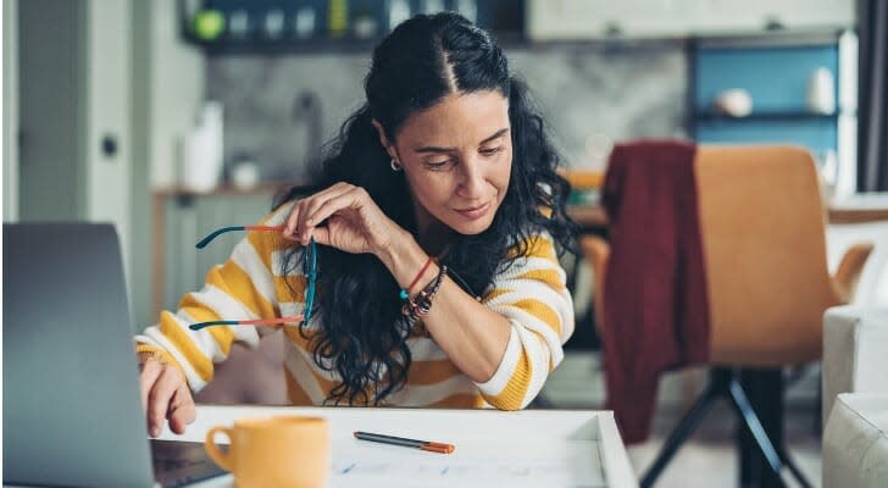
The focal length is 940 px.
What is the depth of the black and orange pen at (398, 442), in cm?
88.2
